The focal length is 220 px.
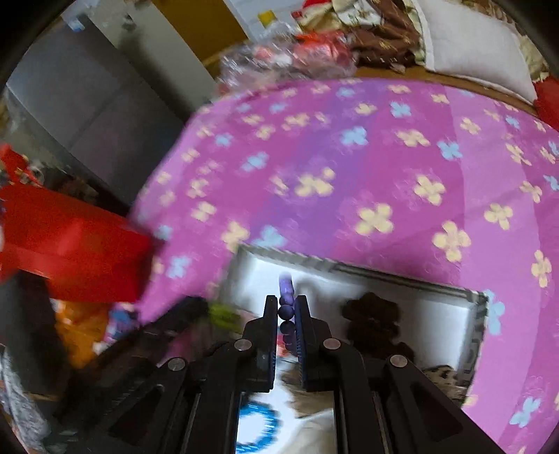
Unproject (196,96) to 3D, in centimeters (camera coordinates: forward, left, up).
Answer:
(106.9, 55.4, 98.6)

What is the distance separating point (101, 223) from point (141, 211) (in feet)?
0.737

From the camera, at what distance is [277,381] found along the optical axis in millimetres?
165

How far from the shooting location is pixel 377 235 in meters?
0.191

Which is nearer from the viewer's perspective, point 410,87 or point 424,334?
point 424,334

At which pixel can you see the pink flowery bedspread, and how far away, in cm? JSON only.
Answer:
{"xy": [349, 168], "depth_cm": 24.0}

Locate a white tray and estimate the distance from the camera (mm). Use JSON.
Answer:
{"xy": [402, 279], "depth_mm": 134}

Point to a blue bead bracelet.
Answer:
[259,430]

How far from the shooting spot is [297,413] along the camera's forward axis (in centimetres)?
14.4

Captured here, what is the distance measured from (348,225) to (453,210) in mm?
117

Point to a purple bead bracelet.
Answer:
(287, 307)

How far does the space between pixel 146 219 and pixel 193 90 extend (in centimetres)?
116.1

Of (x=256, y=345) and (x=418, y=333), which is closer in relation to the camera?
(x=256, y=345)

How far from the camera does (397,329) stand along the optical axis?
0.125 m

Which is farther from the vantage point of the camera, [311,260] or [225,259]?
[225,259]

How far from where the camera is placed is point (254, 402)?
0.161m

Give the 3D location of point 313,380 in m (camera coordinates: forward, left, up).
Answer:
(0.065, -0.012, -0.047)

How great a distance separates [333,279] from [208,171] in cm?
30.1

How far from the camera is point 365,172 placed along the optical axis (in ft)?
0.748

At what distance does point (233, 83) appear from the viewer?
466 mm

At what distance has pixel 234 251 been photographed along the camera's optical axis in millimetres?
206

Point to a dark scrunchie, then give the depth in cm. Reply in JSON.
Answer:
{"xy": [372, 318], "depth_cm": 13.5}
